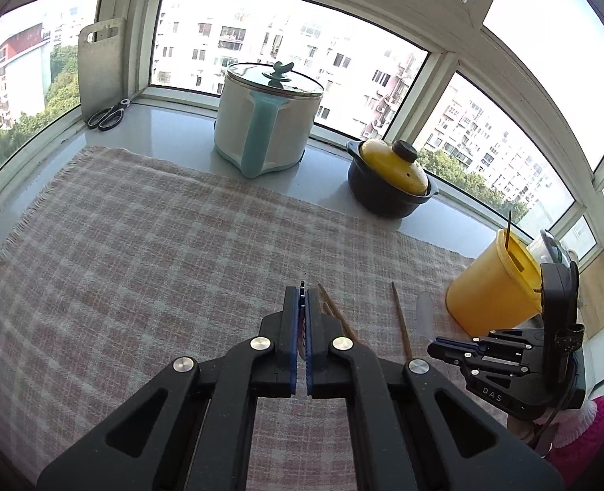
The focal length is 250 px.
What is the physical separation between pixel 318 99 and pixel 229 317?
1.092 ft

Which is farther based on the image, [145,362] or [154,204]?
[154,204]

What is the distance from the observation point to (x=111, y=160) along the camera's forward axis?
11.94 inches

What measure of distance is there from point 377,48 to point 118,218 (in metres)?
0.560

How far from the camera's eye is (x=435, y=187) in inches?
17.02

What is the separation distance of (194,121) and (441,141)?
0.594m

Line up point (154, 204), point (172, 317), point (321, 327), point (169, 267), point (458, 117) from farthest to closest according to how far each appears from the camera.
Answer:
point (458, 117) > point (154, 204) > point (169, 267) > point (172, 317) > point (321, 327)

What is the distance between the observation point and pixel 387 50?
0.373m

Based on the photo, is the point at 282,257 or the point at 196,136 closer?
the point at 282,257

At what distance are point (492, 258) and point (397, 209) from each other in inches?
7.37

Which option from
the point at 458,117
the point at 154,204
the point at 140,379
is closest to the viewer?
the point at 140,379

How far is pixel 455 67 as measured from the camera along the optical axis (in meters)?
0.335

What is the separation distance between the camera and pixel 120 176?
0.961 ft

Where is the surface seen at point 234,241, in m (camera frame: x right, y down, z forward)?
(-0.084, -0.005, 0.298)

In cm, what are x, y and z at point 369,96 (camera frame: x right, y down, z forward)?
(15.4, -33.3, 46.7)

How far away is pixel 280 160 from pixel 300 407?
1.147 feet

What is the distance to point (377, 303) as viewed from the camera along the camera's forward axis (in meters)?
0.308

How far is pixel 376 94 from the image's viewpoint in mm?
460

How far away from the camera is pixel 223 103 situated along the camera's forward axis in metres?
0.323

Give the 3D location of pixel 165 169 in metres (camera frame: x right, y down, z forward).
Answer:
(-0.213, -0.116, 0.330)

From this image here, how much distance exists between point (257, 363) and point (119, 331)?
0.683 ft

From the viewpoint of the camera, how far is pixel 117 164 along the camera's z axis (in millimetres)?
304
